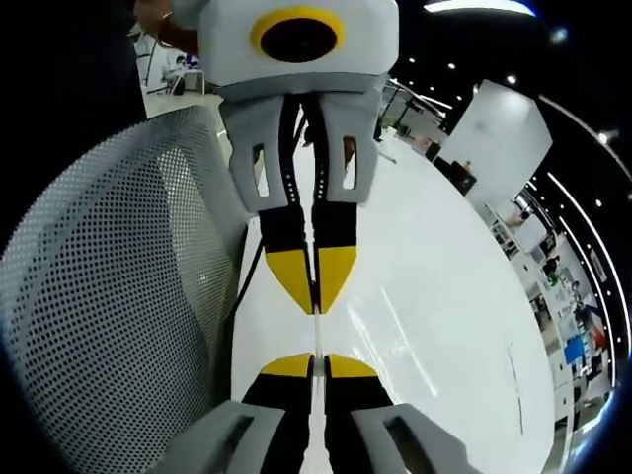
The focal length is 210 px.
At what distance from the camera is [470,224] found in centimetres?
73.9

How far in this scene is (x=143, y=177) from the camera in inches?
3.94

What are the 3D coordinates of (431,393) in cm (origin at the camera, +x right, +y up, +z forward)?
(14.7, -18.4, 19.2)

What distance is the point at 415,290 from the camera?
305 millimetres

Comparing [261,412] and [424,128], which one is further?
[424,128]

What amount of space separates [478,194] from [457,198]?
145.7cm

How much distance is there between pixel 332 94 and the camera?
8.0cm

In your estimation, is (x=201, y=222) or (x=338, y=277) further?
(x=201, y=222)

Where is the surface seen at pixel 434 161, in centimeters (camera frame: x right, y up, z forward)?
(148.1, 112.1, 213.8)

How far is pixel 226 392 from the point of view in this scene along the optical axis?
0.471 ft

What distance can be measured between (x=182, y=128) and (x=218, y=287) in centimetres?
15.4

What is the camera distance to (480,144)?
170.0cm

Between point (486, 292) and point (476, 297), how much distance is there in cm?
8.9

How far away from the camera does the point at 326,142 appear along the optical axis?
0.094 metres

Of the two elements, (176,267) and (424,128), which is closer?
(176,267)

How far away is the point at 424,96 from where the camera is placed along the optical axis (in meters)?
3.766

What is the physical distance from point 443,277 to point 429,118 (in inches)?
222.55
